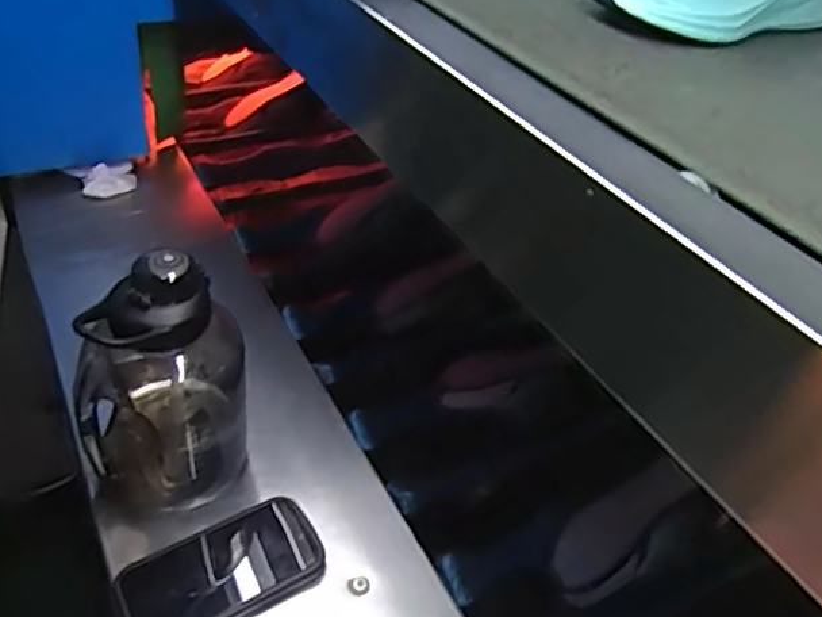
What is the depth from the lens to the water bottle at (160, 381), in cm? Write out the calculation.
Opposite edges: (156, 249), (156, 514)
Real size across the view: about 22.0 cm
Size in pixels = 514 - 249 = 265 px
Focal length: about 770 px
Depth = focal length * real size / size in pixels = 770 * 22.0 / 265 = 63.9 cm
